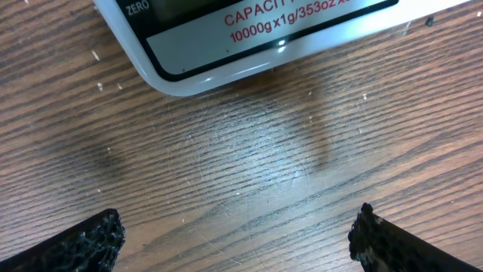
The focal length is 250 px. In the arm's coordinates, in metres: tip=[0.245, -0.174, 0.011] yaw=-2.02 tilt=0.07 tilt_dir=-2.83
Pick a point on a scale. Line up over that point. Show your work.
Scale: pixel (198, 44)
Where the gripper would land: (238, 186)
Error right in the picture ≈ -0.012 m
Error up in the picture ≈ 0.065 m
Picture right, in the arm's axes = (cos(yaw), sin(yaw)) = (cos(-2.02), sin(-2.02)) = (-0.434, -0.901)
Picture up, in the arm's axes = (-sin(yaw), cos(yaw)) = (0.901, -0.434)
Move = error right · picture right + error up · picture up = -0.012 · (-0.434, -0.901) + 0.065 · (0.901, -0.434) = (0.064, -0.017) m
Target = tip + move = (0.245, -0.174) + (0.064, -0.017) = (0.309, -0.191) m
Distance to move = √(0.064² + (-0.017)²) = 0.066 m
Lined up before the move (within 0.02 m)? 0.066 ≥ 0.02, so no
